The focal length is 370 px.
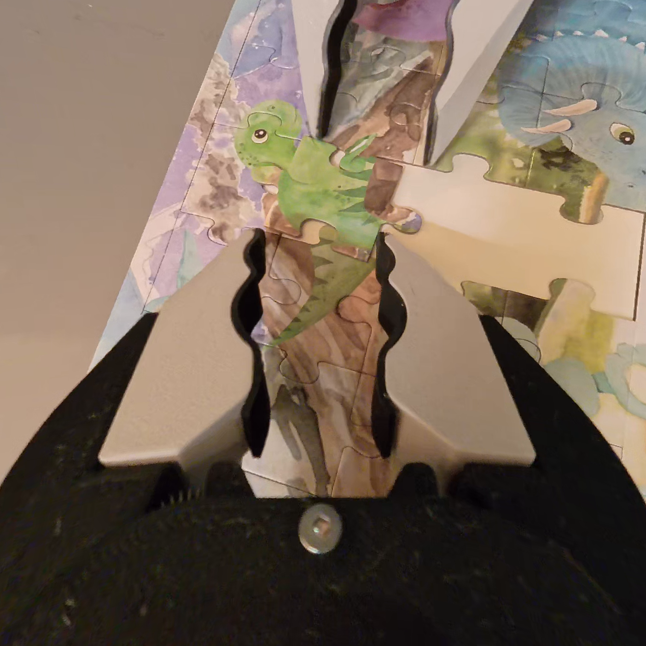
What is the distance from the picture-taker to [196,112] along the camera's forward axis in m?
0.165

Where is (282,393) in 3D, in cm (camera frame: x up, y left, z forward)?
(-2.6, 1.6, 14.9)

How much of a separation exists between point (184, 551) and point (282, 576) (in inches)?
0.52

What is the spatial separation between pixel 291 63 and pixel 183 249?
10.3 cm

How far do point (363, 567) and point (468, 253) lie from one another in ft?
0.412

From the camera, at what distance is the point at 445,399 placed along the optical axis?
7.5cm

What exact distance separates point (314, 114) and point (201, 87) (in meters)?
0.067

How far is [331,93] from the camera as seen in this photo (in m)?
0.138

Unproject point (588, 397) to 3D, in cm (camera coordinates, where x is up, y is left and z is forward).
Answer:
(-2.6, -9.7, 13.9)

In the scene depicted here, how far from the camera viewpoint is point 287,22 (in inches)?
6.53

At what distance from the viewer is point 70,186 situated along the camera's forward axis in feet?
0.548

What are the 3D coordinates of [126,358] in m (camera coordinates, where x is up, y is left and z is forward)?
(-0.007, 0.043, 0.083)

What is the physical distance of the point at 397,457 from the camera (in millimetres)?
83

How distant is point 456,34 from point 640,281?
0.377ft

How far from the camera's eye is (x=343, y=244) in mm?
153

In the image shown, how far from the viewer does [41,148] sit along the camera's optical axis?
0.171 meters

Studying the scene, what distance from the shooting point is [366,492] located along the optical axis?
5.62 inches

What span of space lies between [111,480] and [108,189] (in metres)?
0.149
